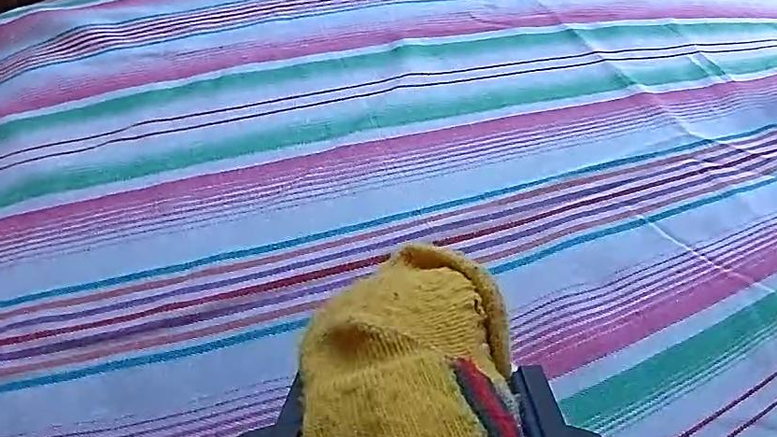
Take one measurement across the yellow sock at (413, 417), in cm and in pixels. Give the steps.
Physical size ≈ 3.7 cm
Opposite edges: (302, 434), (516, 403)
Apparent size = √((516 - 302)² + (434 - 403)²) = 216 px
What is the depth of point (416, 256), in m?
0.118
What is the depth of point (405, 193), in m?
0.196
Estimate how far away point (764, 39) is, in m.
0.333
